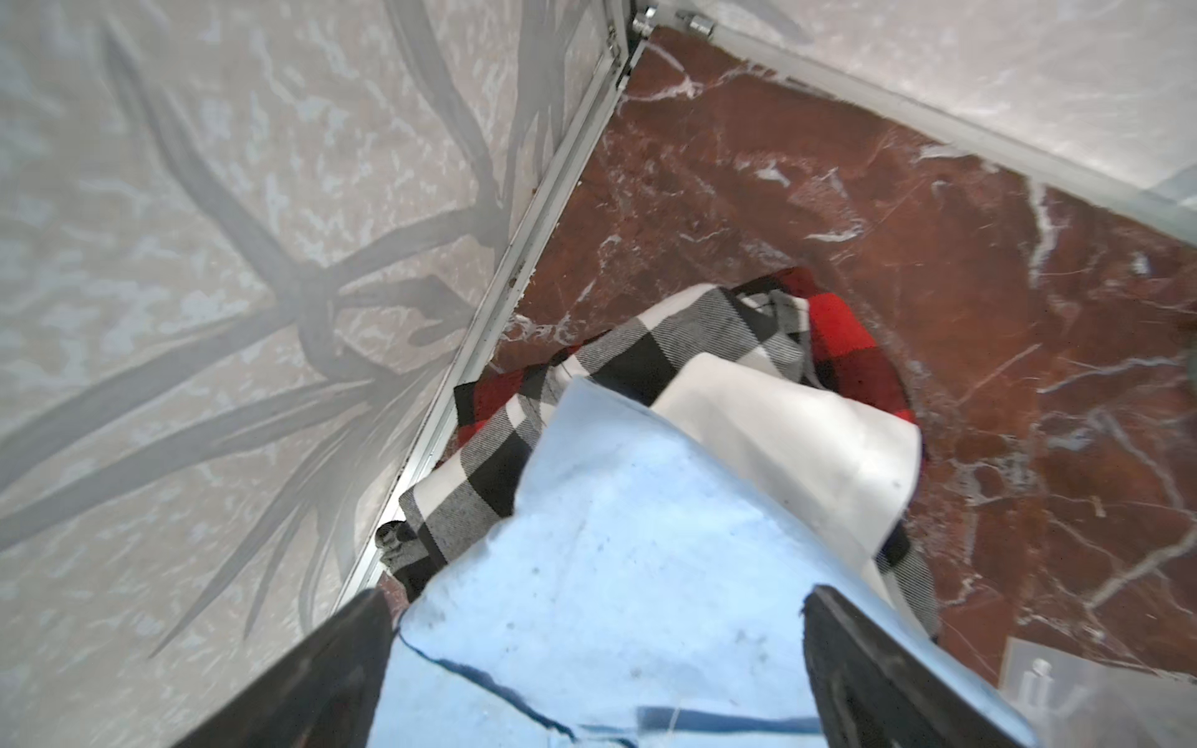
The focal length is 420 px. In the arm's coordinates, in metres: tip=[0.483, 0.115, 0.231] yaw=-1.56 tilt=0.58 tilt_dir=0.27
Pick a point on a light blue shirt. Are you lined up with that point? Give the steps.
Light blue shirt: pixel (616, 550)
Going straight down, the gripper lands at: (619, 544)
Gap right in the image ≈ -0.001 m
Gap up in the image ≈ -0.003 m
Image right, in the arm's axes = (cos(yaw), sin(yaw)) = (cos(-1.56), sin(-1.56)) = (0.011, -1.000)
Image up, in the arm's axes = (-sin(yaw), cos(yaw)) = (1.000, 0.011)
Move = gap right × image right + gap up × image up = -0.001 × (0.011, -1.000) + (-0.003) × (1.000, 0.011) = (-0.003, 0.001) m
New position = tip + move = (0.483, 0.115) + (-0.003, 0.001) = (0.480, 0.116) m
Length of the move = √((-0.003)² + 0.001²) = 0.003 m
Lined up (within 0.02 m)? 0.003 < 0.02, so yes
